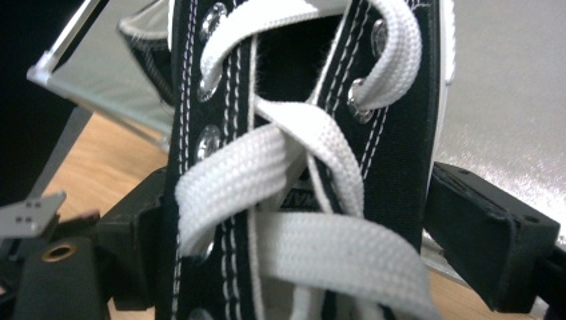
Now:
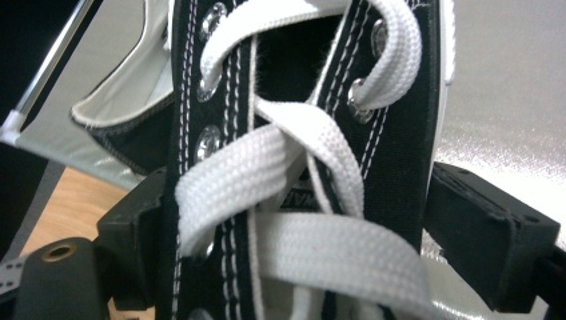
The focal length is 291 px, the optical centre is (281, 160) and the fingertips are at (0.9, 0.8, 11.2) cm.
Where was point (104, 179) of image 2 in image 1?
[132, 118]
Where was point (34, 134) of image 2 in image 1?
[65, 75]
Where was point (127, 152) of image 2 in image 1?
[166, 74]
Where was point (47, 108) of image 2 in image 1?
[79, 53]
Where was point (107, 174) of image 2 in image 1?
[135, 113]
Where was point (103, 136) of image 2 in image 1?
[147, 51]
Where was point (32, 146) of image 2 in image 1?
[63, 85]
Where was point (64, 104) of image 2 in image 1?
[97, 48]
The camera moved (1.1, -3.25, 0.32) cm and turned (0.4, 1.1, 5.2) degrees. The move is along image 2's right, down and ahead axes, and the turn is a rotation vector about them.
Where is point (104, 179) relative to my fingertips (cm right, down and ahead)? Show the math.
Same point in image 1: (132, 118)
Lens distortion: small
Without the rotation = (132, 118) rotated by (-0.4, -1.1, -5.2) degrees = (122, 134)
Disparity in y = 134 - 179 = -45 px
Pixels from centre = 134 - 160 = -26 px
Depth = (focal length * move down - pixels from centre * move ahead) / disparity = (291 * (-3.25) - (-26) * 0.32) / (-45) = (-945.75 - (-8.32)) / (-45) = -937.43 / (-45) = 20.8 cm
Right of the camera: about -12.8 cm
Down from the camera: about 1.3 cm
From the fingertips = (right, down, depth) - fingertips = (-12.8, 1.3, 20.8) - (0.9, 0.8, 11.2) = (-13.7, 0.5, 9.6) cm
Between the fingers? no
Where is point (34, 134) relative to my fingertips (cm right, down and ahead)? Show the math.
Same point in image 1: (65, 75)
Lens distortion: small
Without the rotation = (65, 75) rotated by (-0.4, -1.1, -5.2) degrees = (50, 96)
Disparity in y = 96 - 134 = -38 px
Pixels from centre = 96 - 160 = -64 px
Depth = (focal length * move down - pixels from centre * move ahead) / disparity = (291 * (-3.25) - (-64) * 0.32) / (-38) = (-945.75 - (-20.48)) / (-38) = -925.27 / (-38) = 24.3 cm
Right of the camera: about -20.9 cm
Down from the camera: about -2.3 cm
From the fingertips = (right, down, depth) - fingertips = (-20.9, -2.3, 24.3) - (0.9, 0.8, 11.2) = (-21.8, -3.1, 13.1) cm
Between the fingers? no
